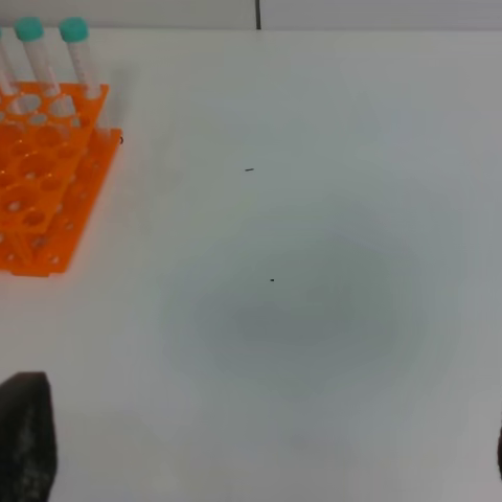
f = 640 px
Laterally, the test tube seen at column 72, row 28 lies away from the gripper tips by 12.9 centimeters left.
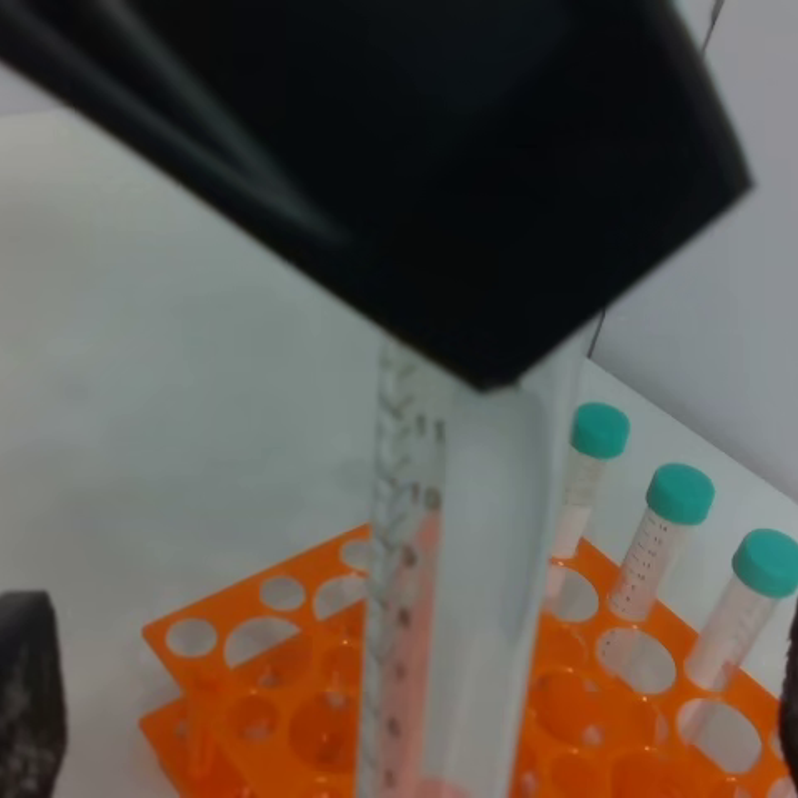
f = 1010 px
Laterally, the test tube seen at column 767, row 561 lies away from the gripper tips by 12.6 centimeters right.
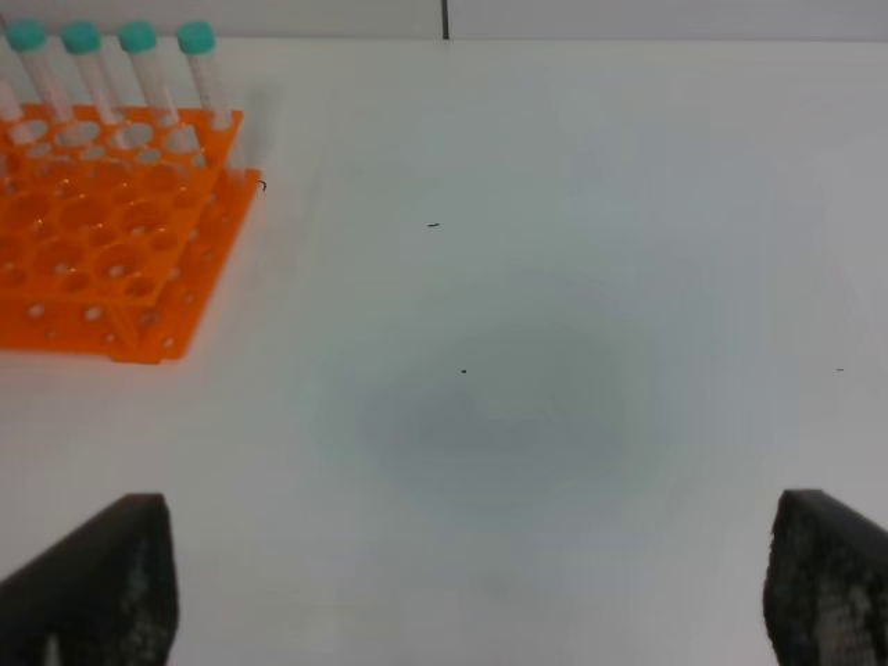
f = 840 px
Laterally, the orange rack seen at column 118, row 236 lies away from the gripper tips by 17.1 centimeters left.
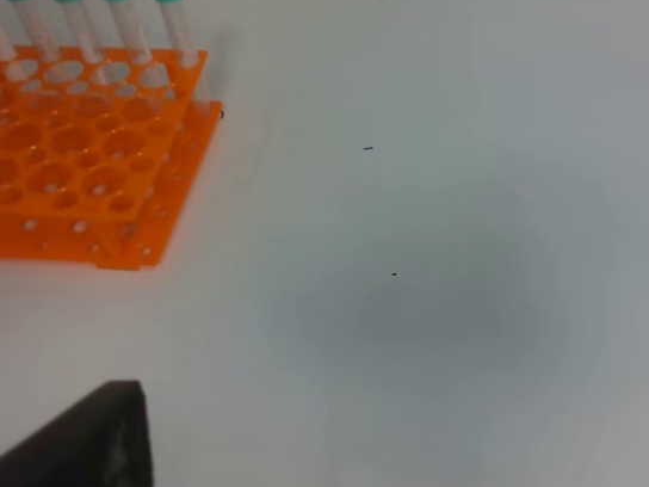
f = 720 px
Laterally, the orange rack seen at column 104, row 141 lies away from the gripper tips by 17.4 centimeters left.
